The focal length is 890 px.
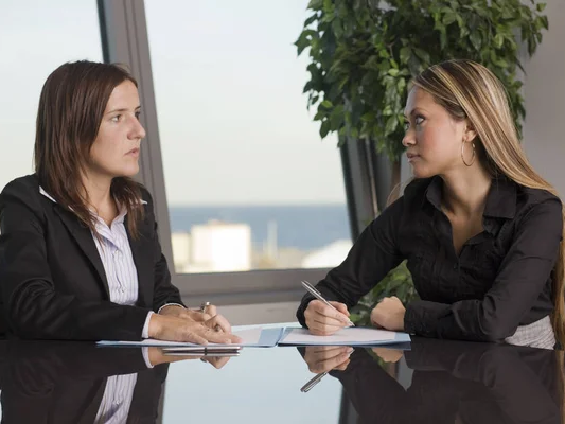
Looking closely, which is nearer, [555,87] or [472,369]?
[472,369]

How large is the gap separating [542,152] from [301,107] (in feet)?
4.32

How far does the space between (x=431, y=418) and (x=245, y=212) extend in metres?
3.41

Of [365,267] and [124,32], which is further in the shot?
[124,32]

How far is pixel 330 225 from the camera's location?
4837mm

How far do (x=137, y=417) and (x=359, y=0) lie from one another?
284 centimetres

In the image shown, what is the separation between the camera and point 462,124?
7.88 feet

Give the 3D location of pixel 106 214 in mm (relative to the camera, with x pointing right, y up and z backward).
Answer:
(-496, -7, -2504)

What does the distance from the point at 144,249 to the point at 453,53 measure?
6.20ft

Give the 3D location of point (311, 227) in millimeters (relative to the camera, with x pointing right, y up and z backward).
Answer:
(154, -82, -4774)

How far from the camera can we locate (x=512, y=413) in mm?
1227

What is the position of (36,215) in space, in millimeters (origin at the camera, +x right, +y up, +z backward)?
(-634, -10, -2291)

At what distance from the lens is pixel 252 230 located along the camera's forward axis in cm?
459

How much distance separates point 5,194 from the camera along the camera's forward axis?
7.60ft

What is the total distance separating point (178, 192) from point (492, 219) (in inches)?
91.1

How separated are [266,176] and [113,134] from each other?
7.07 ft

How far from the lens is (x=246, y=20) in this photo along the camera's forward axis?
4.49 meters

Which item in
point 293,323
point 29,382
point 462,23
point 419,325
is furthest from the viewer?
point 293,323

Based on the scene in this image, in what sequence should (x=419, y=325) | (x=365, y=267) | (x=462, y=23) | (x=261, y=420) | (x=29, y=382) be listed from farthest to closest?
(x=462, y=23), (x=365, y=267), (x=419, y=325), (x=29, y=382), (x=261, y=420)

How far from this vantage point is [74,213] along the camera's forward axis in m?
2.33

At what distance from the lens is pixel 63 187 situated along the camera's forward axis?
2.39 m

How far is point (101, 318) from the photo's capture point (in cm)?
201
